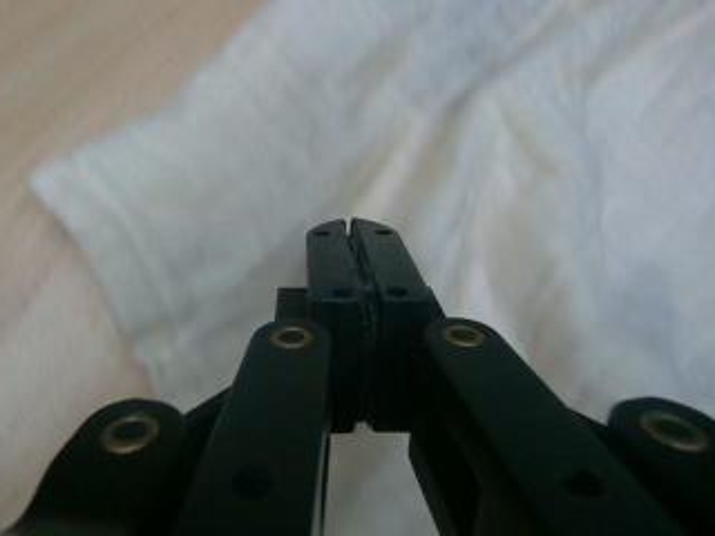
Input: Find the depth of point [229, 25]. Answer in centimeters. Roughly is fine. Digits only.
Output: 14
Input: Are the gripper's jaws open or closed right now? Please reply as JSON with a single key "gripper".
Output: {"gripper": "closed"}
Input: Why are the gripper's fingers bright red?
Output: They aren't red; they're black.
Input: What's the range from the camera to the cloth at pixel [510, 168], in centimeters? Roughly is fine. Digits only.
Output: 14
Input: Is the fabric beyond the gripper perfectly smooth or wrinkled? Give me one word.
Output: Wrinkled
